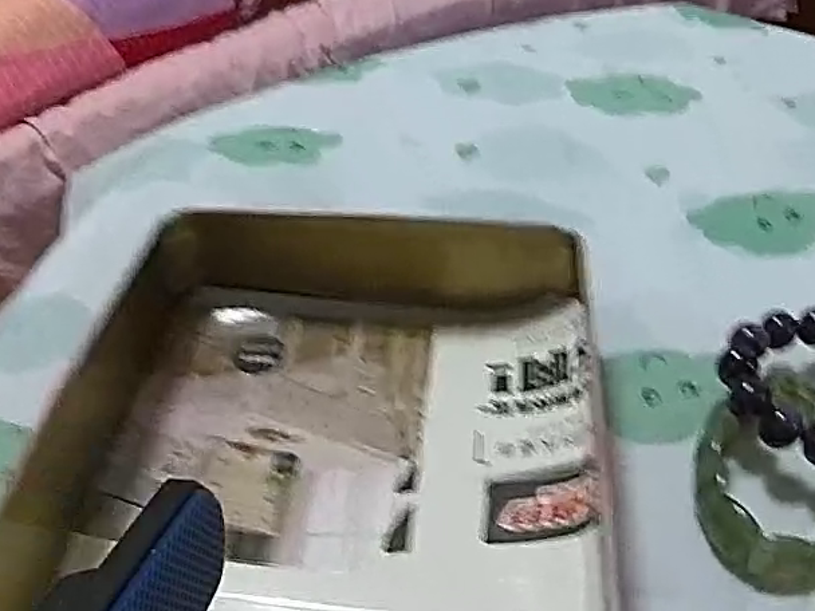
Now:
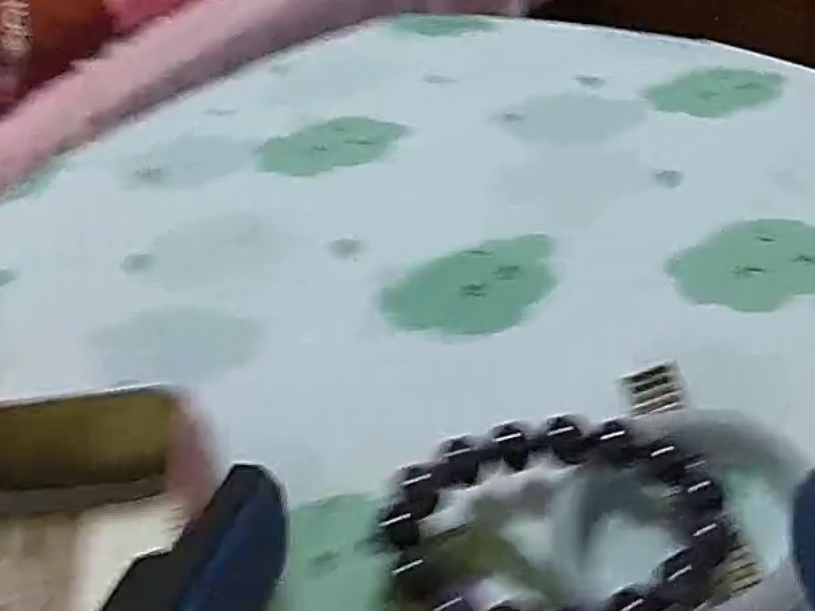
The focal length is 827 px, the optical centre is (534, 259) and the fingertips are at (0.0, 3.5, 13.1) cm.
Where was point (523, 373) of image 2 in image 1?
[810, 287]
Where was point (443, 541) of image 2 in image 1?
[765, 381]
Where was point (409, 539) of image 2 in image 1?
[743, 371]
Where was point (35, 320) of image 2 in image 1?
[371, 177]
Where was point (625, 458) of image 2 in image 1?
out of view
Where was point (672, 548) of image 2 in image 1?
out of view
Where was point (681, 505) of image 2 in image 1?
out of view
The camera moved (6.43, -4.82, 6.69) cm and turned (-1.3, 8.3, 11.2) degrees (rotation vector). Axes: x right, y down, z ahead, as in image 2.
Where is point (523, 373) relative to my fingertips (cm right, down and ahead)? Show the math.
Match in image 1: (810, 287)
Lens distortion: too large to triangulate
Depth by eye: about 26.2 cm
Right of the camera = (x - centre x) * depth / focal length = (523 - 534) * 26.2 / 827 = -0.3 cm
Down from the camera = (y - centre y) * depth / focal length = (373 - 259) * 26.2 / 827 = 3.6 cm
Offset = (right, down, depth) - fingertips = (-0.3, 3.6, 26.2) - (0.0, 3.5, 13.1) = (-0.3, 0.1, 13.1) cm
Would the fingertips close on that exact spot? no
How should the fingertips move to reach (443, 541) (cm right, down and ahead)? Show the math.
Match in image 1: (765, 381)
Lens distortion: small
Without the rotation = (765, 381) rotated by (1.3, -8.3, -11.2) degrees = (657, 324)
Shift in y = 324 - 541 = -217 px
Pixels from centre = 324 - 259 = 65 px
Depth = (focal length * move down - pixels from centre * move ahead) / shift = (827 * (-4.82) - 65 * 6.69) / (-217) = (-3986.14 - 434.85) / (-217) = -4420.99 / (-217) = 20.4 cm
Right of the camera: about -2.4 cm
Down from the camera: about 7.3 cm
Offset = (right, down, depth) - fingertips = (-2.4, 7.3, 20.4) - (0.0, 3.5, 13.1) = (-2.4, 3.8, 7.3) cm
Would the fingertips close on that exact spot? no
